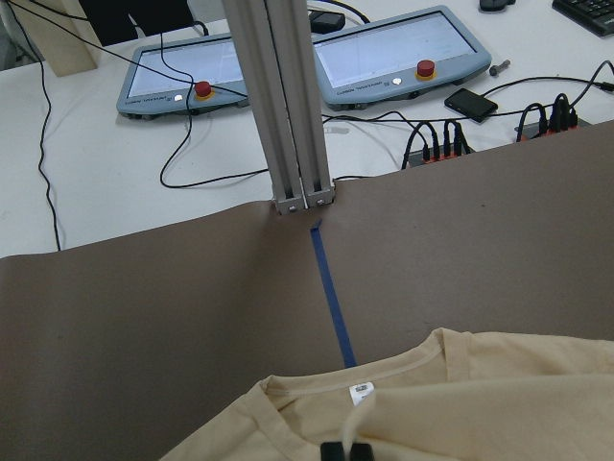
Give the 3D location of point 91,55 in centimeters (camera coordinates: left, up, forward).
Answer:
(47.0, 37.7, 96.0)

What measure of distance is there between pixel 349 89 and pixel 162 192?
35.6 centimetres

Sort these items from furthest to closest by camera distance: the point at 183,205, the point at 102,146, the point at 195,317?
the point at 102,146 → the point at 183,205 → the point at 195,317

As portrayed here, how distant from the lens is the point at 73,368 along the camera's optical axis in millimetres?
426

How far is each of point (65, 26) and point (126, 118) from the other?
0.855 feet

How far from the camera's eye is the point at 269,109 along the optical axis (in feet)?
1.31

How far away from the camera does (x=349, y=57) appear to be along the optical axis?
0.82 meters

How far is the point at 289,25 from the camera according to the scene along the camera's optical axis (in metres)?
0.35

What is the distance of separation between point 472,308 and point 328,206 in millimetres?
189

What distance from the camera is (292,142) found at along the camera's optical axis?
431 millimetres

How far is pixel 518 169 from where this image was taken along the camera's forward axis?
19.90 inches

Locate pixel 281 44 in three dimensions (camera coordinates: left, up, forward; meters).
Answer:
(0.021, 0.147, 0.355)

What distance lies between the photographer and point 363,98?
743mm

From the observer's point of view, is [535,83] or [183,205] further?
[535,83]

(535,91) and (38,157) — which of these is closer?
(535,91)

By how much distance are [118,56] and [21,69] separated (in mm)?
237

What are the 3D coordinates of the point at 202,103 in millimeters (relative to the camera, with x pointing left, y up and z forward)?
(188, 225, 793)

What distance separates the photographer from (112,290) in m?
0.48

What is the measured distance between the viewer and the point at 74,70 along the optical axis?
0.97m

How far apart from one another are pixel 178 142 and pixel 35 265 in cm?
34.2

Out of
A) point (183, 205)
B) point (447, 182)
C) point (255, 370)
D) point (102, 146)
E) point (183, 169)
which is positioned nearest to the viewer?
point (255, 370)

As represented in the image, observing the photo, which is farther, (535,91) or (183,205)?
(535,91)

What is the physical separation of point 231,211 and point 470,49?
0.54m
